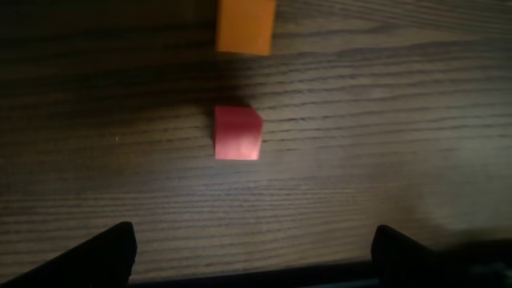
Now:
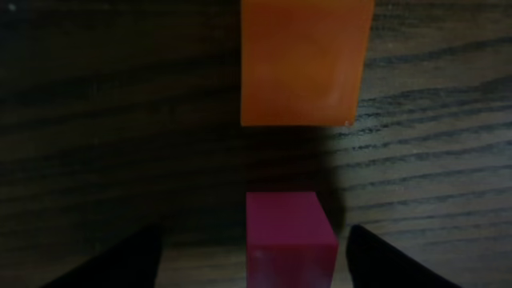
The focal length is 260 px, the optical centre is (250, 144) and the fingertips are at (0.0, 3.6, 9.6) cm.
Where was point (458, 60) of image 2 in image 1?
[324, 38]
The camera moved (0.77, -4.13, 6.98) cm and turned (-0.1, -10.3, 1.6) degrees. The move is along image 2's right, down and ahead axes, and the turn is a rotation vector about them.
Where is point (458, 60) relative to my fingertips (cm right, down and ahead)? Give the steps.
Match in image 1: (324, 38)
Lens distortion: small
Without the rotation = (324, 38) rotated by (0.1, 10.3, -1.6) degrees = (375, 27)
Parallax in x = 375 - 458 = -83 px
Pixels from centre = 375 - 250 = 125 px
Depth = (focal length * move right - pixels from centre * move ahead) / parallax = (260 * 0.77 - 125 * 6.98) / (-83) = (200.2 - 872.5) / (-83) = -672.3 / (-83) = 8.1 cm
Right of the camera = (x - centre x) * depth / focal length = (458 - 250) * 8.1 / 260 = 6.5 cm
Down from the camera = (y - centre y) * depth / focal length = (60 - 144) * 8.1 / 260 = -2.6 cm
From the fingertips = (right, down, depth) - fingertips = (6.5, -2.6, 8.1) - (0.0, 3.6, 9.6) = (6.5, -6.2, -1.5) cm
Is that point where the fingertips would close? no
